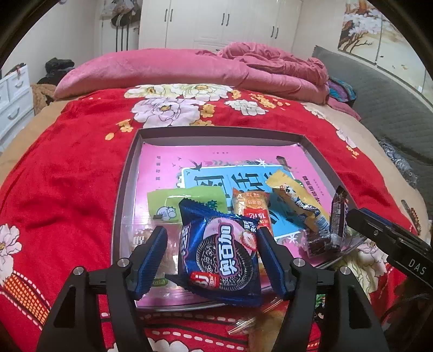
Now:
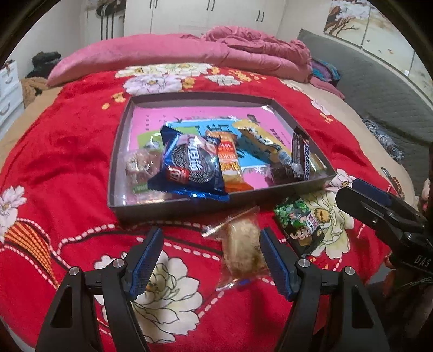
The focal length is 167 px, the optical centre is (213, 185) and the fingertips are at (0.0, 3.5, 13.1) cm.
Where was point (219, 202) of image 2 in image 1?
[251, 306]
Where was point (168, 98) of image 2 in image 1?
[184, 133]
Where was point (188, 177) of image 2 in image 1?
[218, 286]
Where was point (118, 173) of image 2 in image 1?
[122, 249]
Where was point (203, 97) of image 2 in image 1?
[225, 133]
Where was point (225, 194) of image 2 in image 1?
[259, 296]
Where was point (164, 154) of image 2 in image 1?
[186, 247]
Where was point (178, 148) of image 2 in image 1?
[205, 243]
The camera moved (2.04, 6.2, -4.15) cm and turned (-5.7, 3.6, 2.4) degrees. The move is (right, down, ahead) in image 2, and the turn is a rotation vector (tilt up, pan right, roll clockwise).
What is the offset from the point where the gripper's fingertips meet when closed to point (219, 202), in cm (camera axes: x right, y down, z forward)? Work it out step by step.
In image 1: (251, 306)
Lens distortion: too large to triangulate
Estimated depth ≈ 16.2 cm
Right of the camera = (x − centre x) × depth ÷ focal length = (219 − 213) × 16.2 ÷ 167 = 0.6 cm
Down from the camera = (y − centre y) × depth ÷ focal length = (202 − 185) × 16.2 ÷ 167 = 1.6 cm
From the fingertips = (right, down, depth) − fingertips = (0.6, 1.6, 16.2) − (0.0, 3.5, 13.1) = (0.6, -1.9, 3.1) cm
Would the fingertips close on that exact spot? no
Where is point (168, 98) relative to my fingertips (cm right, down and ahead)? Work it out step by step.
In image 1: (184, 133)
Lens distortion: too large to triangulate
Estimated depth ≈ 27.8 cm
Right of the camera ≈ -8.4 cm
Down from the camera ≈ -16.5 cm
From the fingertips = (right, down, depth) − fingertips = (-8.4, -16.5, 27.8) − (0.0, 3.5, 13.1) = (-8.4, -20.0, 14.7) cm
Would the fingertips close on that exact spot? no
